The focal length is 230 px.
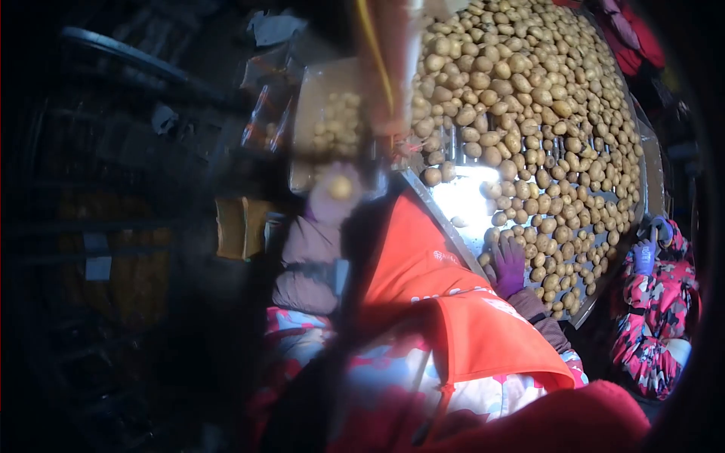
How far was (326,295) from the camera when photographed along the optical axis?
39.5 cm

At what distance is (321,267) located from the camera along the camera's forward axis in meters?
0.416

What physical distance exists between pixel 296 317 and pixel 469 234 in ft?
1.497

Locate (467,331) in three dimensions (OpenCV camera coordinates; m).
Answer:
(0.105, 0.097, 0.187)

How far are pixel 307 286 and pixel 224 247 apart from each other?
684 millimetres

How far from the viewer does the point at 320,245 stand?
42.1 cm

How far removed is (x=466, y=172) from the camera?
21.24 inches

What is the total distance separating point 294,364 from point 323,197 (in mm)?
318

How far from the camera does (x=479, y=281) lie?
419 millimetres

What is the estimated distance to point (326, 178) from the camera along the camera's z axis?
1.506 feet

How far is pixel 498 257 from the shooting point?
47.6cm

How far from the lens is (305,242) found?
0.411 meters

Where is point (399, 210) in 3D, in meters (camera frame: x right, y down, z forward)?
(0.109, -0.048, 0.584)

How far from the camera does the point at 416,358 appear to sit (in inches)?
7.45

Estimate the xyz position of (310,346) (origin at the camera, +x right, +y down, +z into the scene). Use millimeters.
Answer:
(-58, 149, 266)
